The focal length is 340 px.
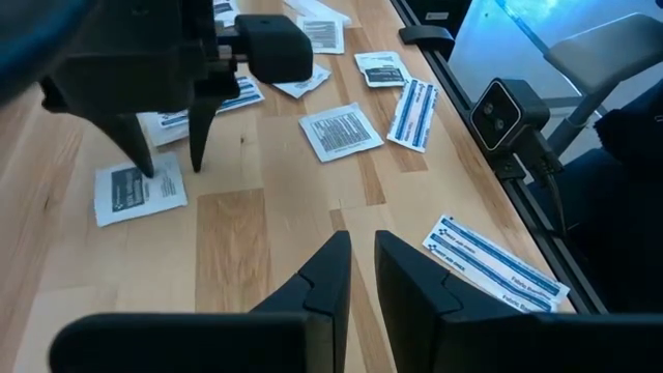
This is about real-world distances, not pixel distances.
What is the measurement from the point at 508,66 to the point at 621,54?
5.290 ft

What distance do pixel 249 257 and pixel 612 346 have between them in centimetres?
20.0

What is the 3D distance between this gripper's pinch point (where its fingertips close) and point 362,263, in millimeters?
114

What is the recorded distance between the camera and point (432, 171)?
0.270 meters

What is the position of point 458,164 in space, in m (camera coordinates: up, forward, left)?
(0.021, 0.277, -0.103)

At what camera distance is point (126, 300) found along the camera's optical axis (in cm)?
19.3

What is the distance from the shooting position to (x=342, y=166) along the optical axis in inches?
10.42

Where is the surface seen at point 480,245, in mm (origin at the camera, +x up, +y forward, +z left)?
(-39, 233, -102)

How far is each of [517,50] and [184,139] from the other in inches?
88.90

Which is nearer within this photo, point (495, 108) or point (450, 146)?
point (495, 108)

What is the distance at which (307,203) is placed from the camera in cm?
24.2

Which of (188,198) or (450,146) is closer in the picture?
(188,198)

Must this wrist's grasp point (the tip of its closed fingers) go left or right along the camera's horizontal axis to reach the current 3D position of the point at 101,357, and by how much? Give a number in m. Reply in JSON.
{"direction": "left", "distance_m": 0.036}

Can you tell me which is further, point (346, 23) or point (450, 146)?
point (346, 23)

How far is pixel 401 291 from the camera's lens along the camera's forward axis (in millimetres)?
78

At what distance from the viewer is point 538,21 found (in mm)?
2234

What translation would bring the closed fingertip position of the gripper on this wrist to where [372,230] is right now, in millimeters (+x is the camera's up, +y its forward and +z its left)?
(-9, 124, -17)

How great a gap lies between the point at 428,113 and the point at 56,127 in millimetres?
310

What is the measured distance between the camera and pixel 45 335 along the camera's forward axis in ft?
0.589

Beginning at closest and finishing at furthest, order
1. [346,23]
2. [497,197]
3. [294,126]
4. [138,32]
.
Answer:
[138,32] → [497,197] → [294,126] → [346,23]

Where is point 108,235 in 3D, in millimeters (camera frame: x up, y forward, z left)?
(-30, 215, 146)

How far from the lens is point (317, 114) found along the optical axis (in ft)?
0.965

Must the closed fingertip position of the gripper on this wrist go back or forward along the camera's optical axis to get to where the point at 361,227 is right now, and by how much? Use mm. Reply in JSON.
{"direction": "forward", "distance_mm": 125}

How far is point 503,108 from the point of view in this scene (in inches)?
9.99

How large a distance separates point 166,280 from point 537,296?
23.3 cm

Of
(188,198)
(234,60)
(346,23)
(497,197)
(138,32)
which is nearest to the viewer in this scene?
(138,32)

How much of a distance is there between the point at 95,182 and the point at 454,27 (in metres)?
0.665
